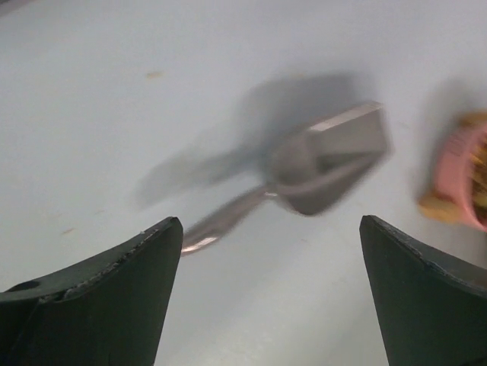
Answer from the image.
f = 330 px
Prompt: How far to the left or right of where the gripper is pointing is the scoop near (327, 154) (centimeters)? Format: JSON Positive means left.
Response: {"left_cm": -5.2}

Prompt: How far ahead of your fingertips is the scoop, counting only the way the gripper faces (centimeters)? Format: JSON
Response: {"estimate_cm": 14.2}

